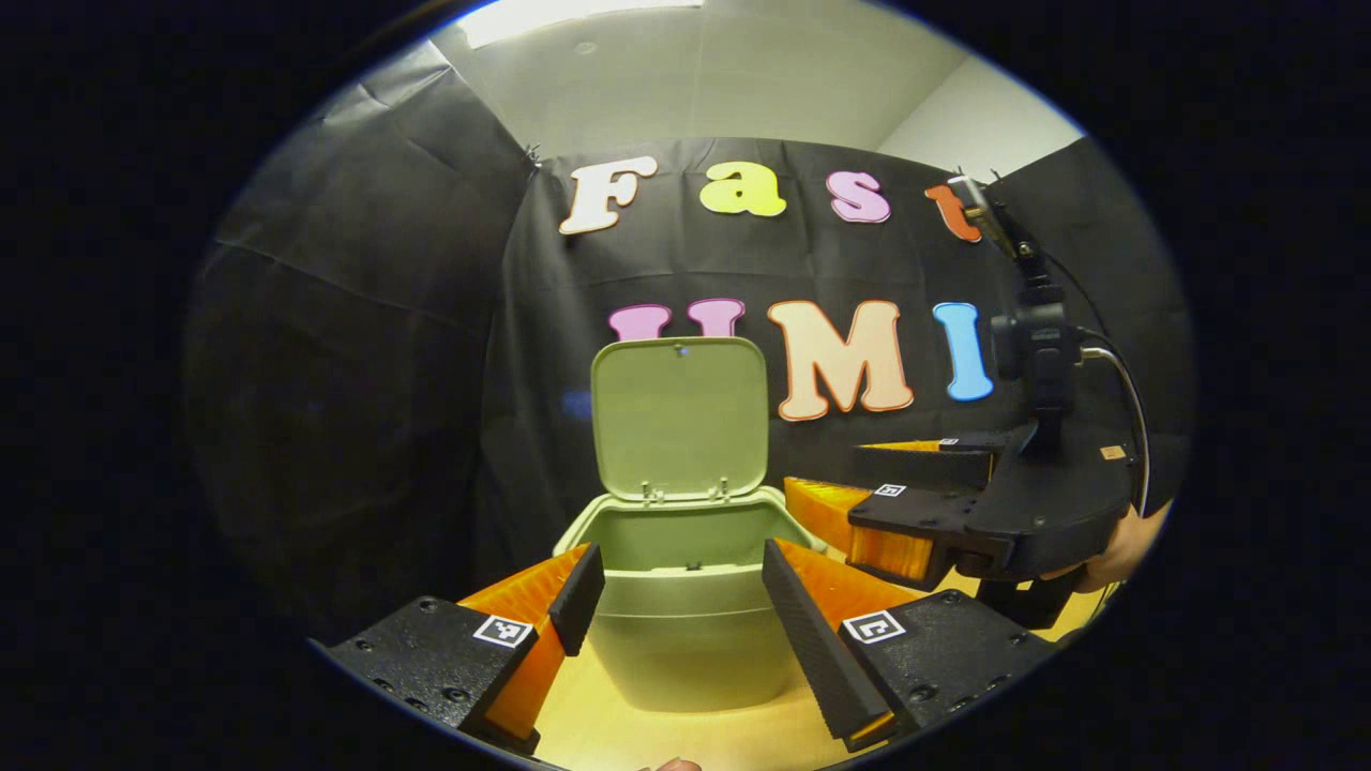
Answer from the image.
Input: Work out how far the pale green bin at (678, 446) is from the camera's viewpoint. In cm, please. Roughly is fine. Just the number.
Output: 37
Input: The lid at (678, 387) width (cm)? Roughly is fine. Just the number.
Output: 19
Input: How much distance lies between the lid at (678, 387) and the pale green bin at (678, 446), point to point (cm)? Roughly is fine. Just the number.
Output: 7
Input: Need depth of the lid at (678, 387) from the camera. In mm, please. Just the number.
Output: 356
